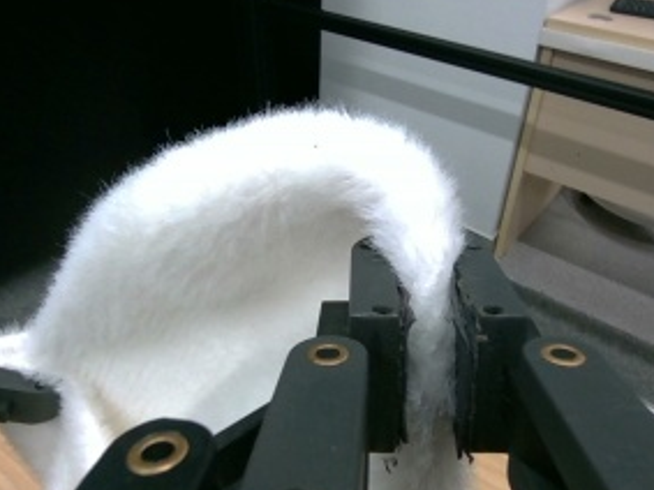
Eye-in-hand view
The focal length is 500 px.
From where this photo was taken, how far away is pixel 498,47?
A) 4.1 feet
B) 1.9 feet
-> A
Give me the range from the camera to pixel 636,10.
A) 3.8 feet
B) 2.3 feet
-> A
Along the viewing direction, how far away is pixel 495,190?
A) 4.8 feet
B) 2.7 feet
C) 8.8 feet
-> A
